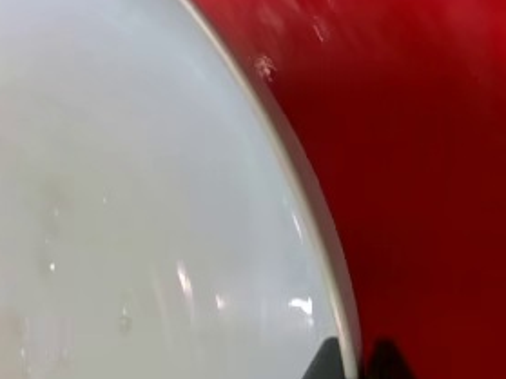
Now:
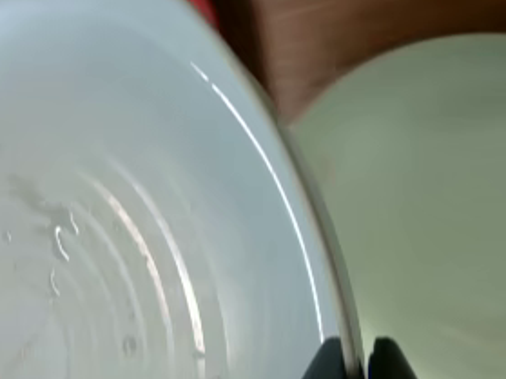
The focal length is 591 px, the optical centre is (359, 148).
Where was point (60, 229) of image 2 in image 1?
moved
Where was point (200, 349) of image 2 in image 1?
moved
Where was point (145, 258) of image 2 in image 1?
moved
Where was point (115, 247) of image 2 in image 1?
moved
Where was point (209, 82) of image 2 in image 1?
moved
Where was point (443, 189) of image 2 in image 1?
out of view
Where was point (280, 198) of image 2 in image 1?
moved
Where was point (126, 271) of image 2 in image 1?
moved
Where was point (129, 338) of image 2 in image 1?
moved
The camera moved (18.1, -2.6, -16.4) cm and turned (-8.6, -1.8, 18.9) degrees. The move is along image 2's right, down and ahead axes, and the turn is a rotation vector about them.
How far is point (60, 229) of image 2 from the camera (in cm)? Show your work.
Match in image 1: it moved, so can't triangulate
Estimated depth ≈ 12.5 cm
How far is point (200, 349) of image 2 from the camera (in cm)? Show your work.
Match in image 1: it moved, so can't triangulate
Estimated depth ≈ 11.5 cm
